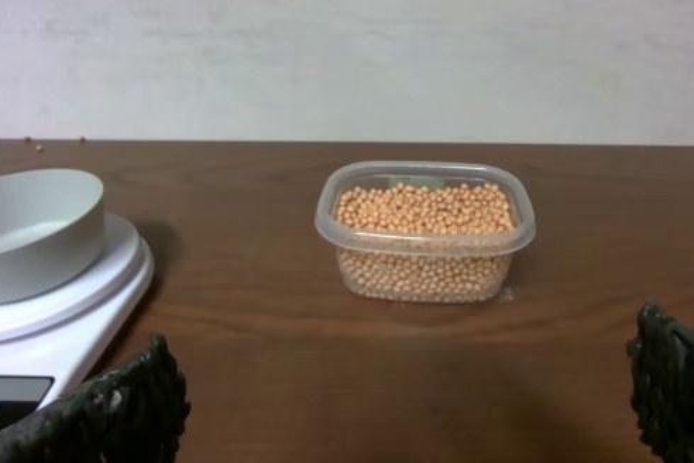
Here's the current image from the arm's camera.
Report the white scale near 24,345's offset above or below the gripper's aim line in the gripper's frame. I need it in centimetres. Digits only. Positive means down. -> 12.8
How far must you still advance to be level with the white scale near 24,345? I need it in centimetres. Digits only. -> 15.1
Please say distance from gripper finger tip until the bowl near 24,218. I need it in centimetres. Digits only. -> 39.3
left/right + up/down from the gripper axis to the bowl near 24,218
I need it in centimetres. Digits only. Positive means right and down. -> -29.2, 8.6
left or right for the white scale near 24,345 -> left
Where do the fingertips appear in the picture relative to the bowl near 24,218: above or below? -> below
